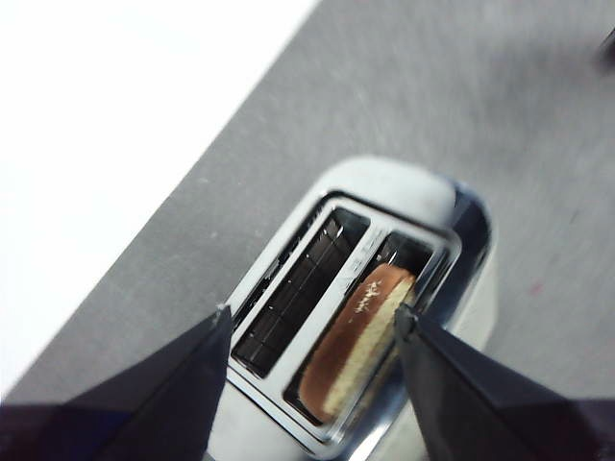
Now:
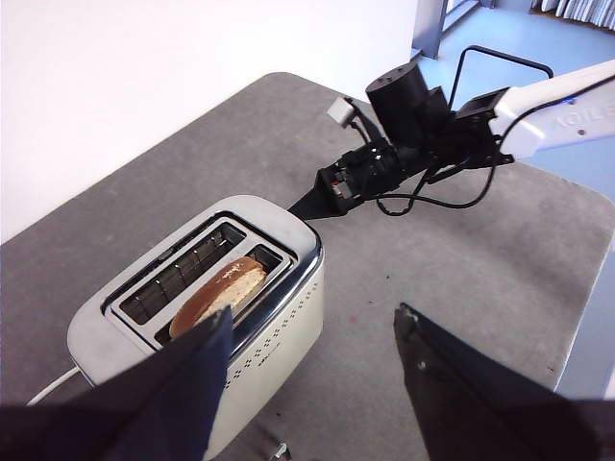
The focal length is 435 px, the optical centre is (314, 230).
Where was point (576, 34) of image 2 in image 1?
out of view
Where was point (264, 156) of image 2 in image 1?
[360, 89]
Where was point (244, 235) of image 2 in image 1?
[367, 222]
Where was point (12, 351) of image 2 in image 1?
hidden
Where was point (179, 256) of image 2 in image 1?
[288, 270]
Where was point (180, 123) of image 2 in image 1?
[254, 78]
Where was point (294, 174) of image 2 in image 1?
[403, 102]
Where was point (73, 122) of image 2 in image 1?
[139, 114]
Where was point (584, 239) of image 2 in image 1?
out of view
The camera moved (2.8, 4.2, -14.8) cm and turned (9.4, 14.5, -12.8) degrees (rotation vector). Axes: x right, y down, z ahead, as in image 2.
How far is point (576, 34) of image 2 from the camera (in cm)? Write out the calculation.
Match in image 1: out of view, so can't triangulate
Estimated depth ≈ 283.2 cm
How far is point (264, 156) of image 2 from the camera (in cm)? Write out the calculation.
Match in image 1: (360, 89)
Lens distortion: small
Corrected for the turn = (360, 89) rotated by (-9.4, -14.5, 12.8) degrees = (272, 165)
Shift in y = 165 − 156 = 9 px, too small to triangulate
Estimated depth ≈ 84.5 cm
